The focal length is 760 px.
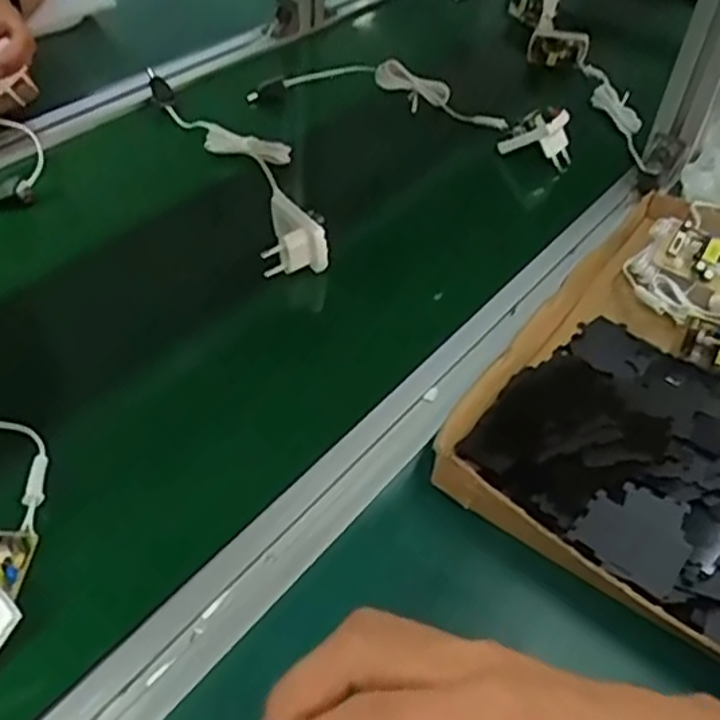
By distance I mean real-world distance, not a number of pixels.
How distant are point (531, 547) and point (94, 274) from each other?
665mm

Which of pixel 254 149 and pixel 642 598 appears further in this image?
pixel 254 149

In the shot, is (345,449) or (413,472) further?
(345,449)

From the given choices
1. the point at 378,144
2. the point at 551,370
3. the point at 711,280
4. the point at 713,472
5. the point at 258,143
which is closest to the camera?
the point at 713,472

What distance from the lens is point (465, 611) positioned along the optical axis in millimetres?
425

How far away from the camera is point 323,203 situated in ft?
3.04

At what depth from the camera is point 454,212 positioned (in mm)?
790

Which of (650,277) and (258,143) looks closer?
(650,277)

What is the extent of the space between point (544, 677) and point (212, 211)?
682 mm

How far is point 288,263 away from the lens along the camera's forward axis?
55.3 cm

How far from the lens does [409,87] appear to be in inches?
29.63

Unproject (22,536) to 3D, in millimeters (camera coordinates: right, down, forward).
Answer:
(-171, 89, 386)

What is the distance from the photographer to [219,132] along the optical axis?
0.66 metres

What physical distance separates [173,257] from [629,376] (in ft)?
1.83

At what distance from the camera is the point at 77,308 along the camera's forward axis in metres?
0.91

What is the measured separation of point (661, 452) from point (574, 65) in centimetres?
57.1

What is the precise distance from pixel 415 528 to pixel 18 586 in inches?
8.22

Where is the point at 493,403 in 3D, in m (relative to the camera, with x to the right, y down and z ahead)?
(0.082, 0.027, 0.470)

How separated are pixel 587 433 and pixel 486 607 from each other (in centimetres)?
11.2

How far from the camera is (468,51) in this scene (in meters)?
1.02

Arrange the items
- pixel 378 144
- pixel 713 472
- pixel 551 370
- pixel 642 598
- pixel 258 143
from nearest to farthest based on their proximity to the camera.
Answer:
pixel 642 598
pixel 713 472
pixel 551 370
pixel 258 143
pixel 378 144

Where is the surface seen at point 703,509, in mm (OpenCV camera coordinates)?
(180, 78, 399)

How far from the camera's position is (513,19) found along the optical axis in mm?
975
